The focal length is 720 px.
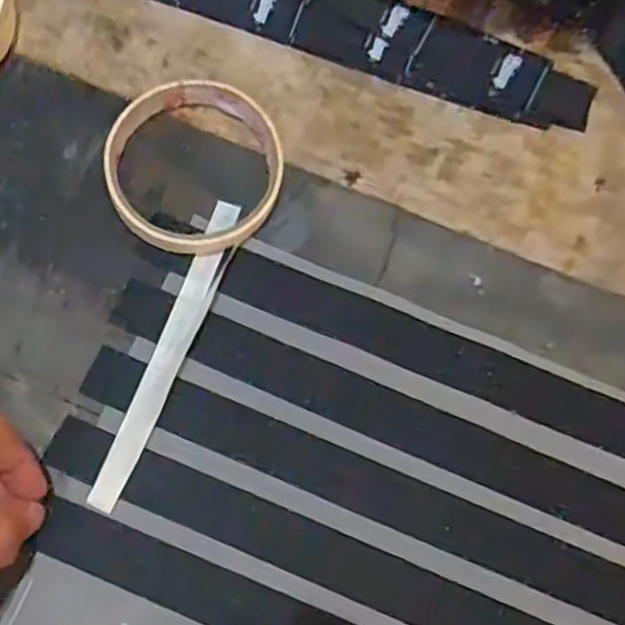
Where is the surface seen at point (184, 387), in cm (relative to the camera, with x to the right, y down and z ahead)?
(-6.1, 3.6, 33.5)

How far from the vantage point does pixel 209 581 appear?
0.300 metres

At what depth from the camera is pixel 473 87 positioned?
0.405m

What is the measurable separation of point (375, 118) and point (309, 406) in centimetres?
15.2

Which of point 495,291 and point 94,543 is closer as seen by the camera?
point 94,543

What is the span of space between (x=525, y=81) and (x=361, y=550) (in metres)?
0.253

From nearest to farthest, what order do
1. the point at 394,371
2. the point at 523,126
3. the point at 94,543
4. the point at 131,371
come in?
the point at 94,543, the point at 131,371, the point at 394,371, the point at 523,126

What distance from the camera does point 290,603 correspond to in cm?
30.5

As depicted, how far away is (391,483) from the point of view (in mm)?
352

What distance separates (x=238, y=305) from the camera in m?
0.349

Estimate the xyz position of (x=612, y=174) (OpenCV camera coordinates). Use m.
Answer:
(0.147, -0.066, 0.403)

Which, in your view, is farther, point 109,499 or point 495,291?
point 495,291

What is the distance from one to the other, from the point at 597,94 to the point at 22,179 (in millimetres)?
296

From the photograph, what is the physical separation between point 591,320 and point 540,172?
0.264 ft

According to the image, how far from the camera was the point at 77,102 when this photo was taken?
0.367m

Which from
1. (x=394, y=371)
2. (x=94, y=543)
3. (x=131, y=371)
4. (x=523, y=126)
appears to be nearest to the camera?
(x=94, y=543)

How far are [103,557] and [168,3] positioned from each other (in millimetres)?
284

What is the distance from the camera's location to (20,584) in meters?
0.283

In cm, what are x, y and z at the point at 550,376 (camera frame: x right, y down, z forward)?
(10.9, 3.2, 35.9)

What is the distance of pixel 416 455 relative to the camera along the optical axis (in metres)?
0.356

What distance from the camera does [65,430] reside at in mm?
311

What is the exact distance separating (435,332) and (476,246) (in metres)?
0.049

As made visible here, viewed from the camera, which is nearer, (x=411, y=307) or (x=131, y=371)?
(x=131, y=371)
